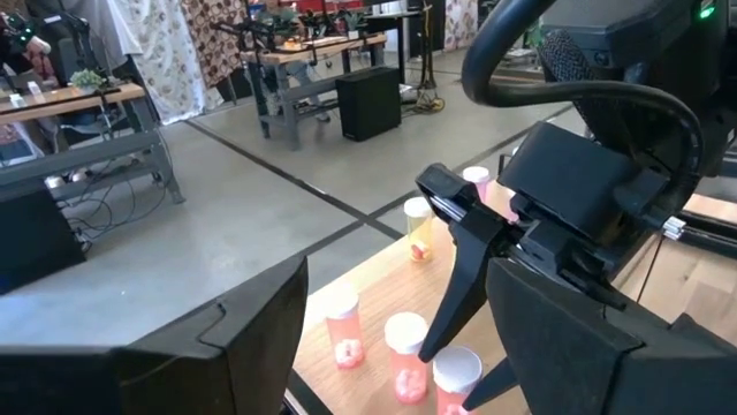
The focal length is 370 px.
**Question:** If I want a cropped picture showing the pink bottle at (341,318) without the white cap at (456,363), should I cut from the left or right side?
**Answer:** right

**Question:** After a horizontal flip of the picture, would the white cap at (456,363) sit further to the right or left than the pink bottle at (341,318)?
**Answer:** left

